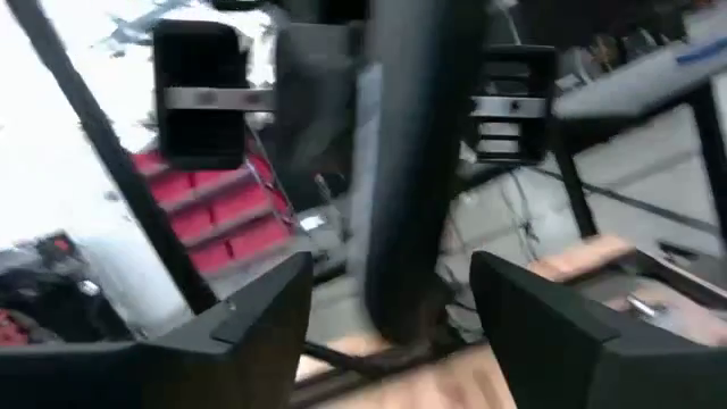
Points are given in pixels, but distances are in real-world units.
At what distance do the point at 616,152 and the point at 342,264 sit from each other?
2984mm

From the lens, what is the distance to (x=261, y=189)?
3387 mm

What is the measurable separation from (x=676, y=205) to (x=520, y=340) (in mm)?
2565

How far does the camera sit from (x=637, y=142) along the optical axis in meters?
2.988

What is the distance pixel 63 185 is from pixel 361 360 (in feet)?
11.762

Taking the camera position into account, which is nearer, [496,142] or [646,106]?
[496,142]

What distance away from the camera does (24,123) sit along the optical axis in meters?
3.001

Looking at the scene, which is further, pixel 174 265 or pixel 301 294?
pixel 174 265

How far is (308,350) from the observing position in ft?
2.182

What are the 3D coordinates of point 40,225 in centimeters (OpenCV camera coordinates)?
(-268.9, 17.3, 306.1)

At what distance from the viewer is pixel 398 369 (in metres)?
0.671

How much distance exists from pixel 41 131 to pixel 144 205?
3.479m

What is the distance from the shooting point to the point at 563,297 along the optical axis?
0.075 m

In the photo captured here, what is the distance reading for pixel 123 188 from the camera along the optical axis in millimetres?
571

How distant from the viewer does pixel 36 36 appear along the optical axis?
1.693 feet

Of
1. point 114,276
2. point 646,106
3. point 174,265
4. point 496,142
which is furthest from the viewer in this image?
point 114,276

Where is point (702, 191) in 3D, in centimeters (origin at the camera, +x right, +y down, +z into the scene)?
(189.6, -7.4, 203.1)

